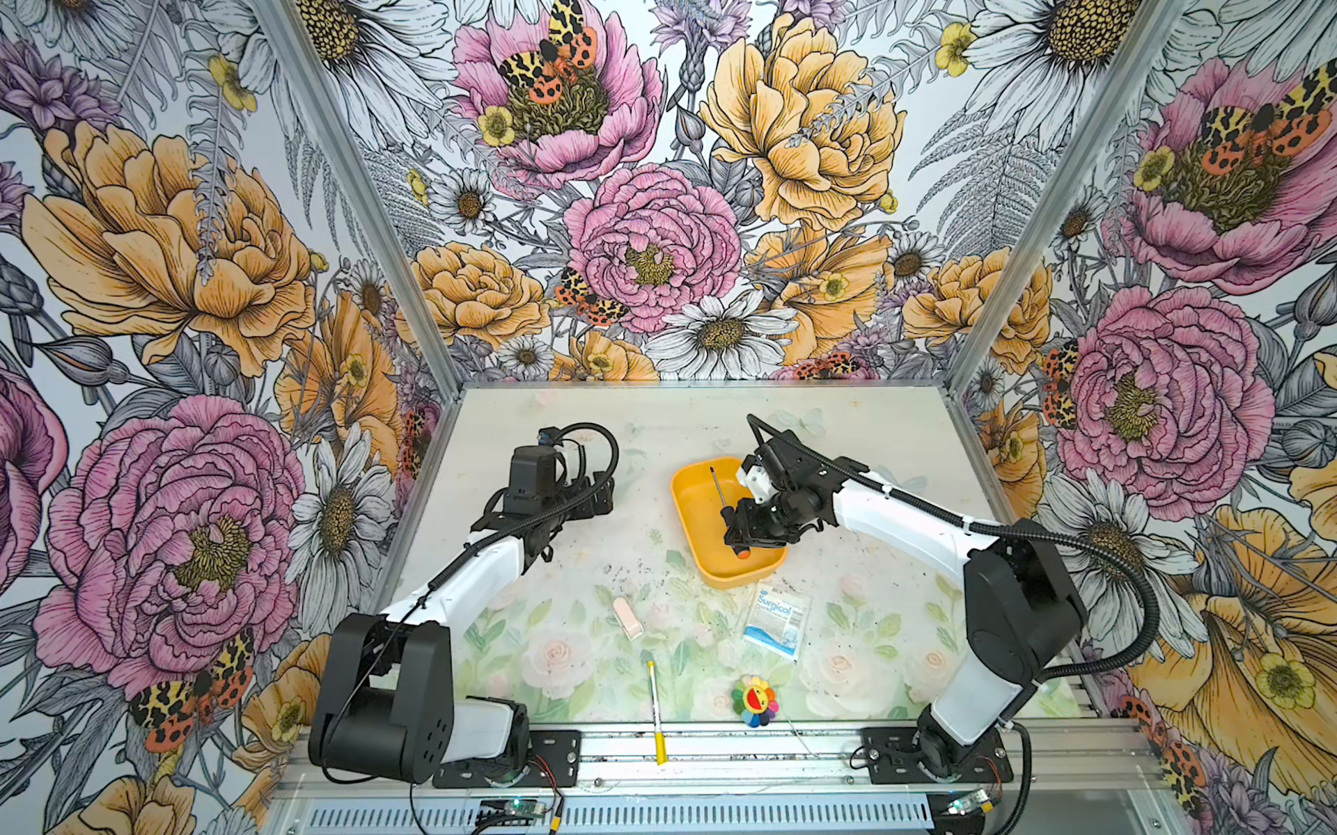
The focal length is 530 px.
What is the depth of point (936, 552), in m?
0.534
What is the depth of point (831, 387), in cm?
128.6
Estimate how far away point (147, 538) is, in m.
0.558
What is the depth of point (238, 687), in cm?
67.4
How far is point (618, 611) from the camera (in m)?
0.859
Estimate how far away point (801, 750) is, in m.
0.772
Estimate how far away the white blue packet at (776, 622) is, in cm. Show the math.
Real span ~ 9.8 cm
Edges: (747, 615), (805, 630)
Span in pixels = sqrt((805 - 747)**2 + (630 - 615)**2) = 60 px
Depth = focal length * real span / span in pixels = 530 * 9.8 / 60 = 86.6 cm
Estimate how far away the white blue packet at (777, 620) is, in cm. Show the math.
Real span ~ 10.3 cm
Edges: (769, 650), (785, 589)
Span in pixels = sqrt((785 - 769)**2 + (650 - 589)**2) = 63 px
Depth = focal length * real span / span in pixels = 530 * 10.3 / 63 = 86.7 cm
